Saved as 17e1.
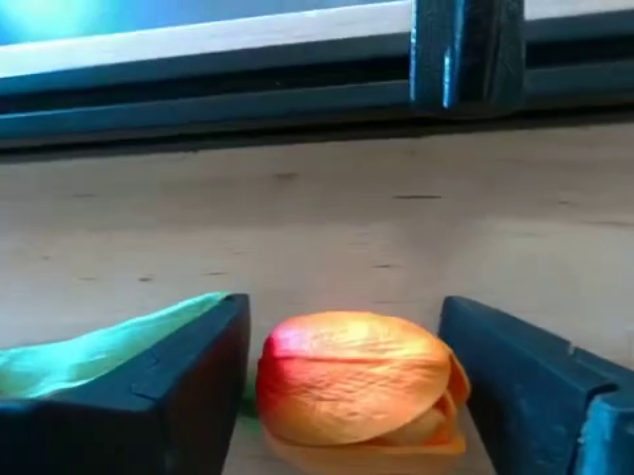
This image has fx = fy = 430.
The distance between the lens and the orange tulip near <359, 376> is 8 cm.
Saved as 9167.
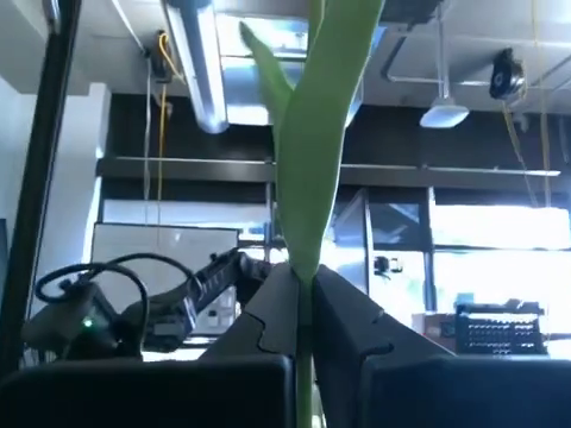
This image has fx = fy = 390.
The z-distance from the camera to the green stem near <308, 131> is 10 cm.
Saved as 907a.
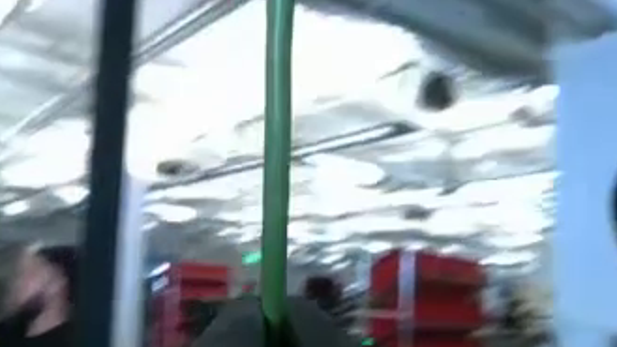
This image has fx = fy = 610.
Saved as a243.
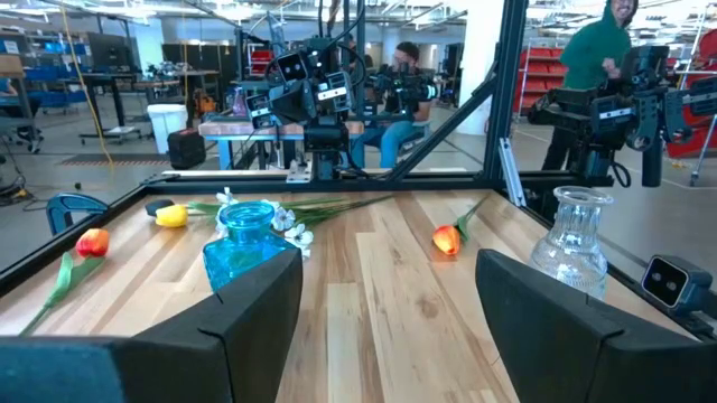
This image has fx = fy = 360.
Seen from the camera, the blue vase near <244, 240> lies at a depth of 31 cm.
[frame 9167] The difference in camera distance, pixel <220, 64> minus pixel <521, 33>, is -103 cm.
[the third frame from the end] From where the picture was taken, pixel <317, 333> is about 9 cm away.
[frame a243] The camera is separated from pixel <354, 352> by 34 cm.
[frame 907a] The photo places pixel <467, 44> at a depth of 348 cm.
